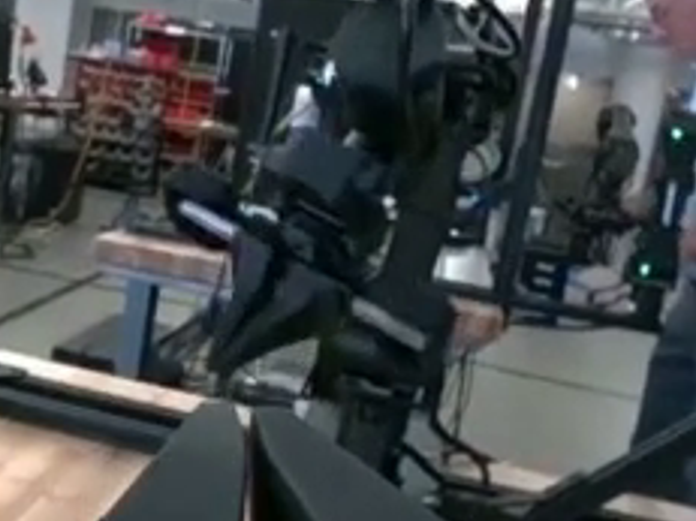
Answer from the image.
How far is point (227, 420) from where the picture was taken (m)? A rough figure will do. Tell me briefly.
0.10 m, roughly.

In this picture, how far from the camera is point (85, 507) (m)? A rough figure will do. Tell me briefly.
About 0.69 m from the camera.

How do point (7, 444) and point (73, 173) compare, which is closer to the camera? Tell me briefly.
Point (7, 444) is closest.

Say the depth of point (70, 13). [m] A rough figure will do. Tell me briefly.
It's roughly 5.37 m from the lens.

Need depth of point (344, 260) from the camera. [m] A rough figure will do. Tell me briefly.
Around 0.56 m.

Tell me the distance from the camera to point (402, 314). [m] A rough figure will do. Tell me briefly.
About 0.56 m.

How far apart are point (73, 173) and point (7, 444) in real space, point to point (m)? A rough figure will do. Tell me briefly.
4.50 m or so.

